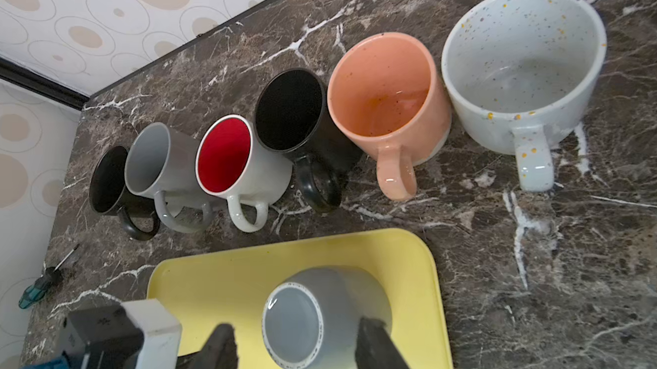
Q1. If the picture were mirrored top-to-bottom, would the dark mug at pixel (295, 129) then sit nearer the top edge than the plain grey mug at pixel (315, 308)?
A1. No

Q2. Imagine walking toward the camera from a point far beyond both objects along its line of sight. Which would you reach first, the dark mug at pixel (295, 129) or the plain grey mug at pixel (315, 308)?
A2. The dark mug

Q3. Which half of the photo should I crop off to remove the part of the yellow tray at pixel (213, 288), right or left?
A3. Left

